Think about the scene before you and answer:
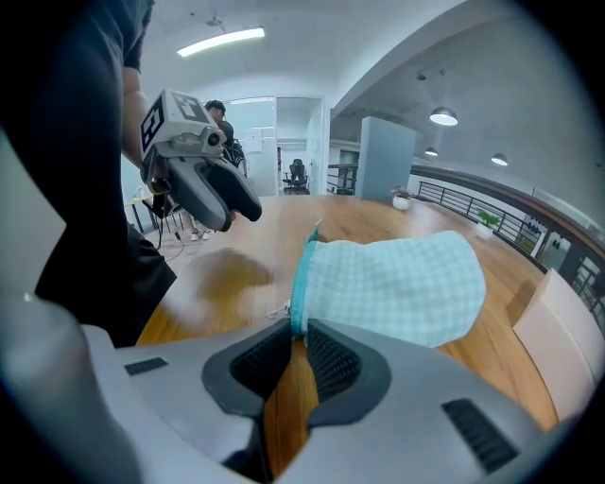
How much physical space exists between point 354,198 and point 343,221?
0.284m

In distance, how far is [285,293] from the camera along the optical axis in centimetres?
14.7

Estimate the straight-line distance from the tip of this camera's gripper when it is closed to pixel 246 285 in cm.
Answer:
7.6

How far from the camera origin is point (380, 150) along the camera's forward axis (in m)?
0.446

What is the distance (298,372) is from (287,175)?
5441mm

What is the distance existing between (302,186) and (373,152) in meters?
4.545

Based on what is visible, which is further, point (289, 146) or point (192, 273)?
point (289, 146)

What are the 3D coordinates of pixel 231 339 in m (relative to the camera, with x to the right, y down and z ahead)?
(-0.038, 0.049, 0.064)

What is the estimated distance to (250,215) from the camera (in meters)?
0.179

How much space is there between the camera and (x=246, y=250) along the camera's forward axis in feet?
0.712

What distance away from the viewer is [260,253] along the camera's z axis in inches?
8.27

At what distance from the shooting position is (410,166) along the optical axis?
18.90 inches

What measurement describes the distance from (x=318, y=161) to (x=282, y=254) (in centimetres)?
340.5

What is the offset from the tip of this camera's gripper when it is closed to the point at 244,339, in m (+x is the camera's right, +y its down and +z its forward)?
(-0.024, -0.003, -0.039)

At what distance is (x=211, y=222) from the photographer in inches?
4.57

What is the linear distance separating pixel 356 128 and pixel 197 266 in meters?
5.863

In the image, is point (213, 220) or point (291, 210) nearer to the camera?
point (213, 220)

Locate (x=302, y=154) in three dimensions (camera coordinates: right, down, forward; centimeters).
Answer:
(1.2, -326.3, 447.0)

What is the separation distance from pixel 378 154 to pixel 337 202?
26.4 cm

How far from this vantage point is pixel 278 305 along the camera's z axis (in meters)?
0.133

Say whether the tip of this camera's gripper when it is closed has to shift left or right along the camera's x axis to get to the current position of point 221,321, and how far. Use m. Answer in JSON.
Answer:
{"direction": "left", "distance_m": 0.068}

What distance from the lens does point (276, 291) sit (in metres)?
0.149

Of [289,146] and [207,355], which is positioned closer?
[207,355]

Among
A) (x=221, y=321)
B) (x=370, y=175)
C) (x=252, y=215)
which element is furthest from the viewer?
(x=370, y=175)

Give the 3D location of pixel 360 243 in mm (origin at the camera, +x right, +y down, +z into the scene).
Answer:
(102, -8, 235)

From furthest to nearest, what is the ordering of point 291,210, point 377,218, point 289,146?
point 289,146, point 291,210, point 377,218

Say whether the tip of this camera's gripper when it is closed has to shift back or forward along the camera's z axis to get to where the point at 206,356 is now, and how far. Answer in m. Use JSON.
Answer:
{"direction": "back", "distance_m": 0.062}
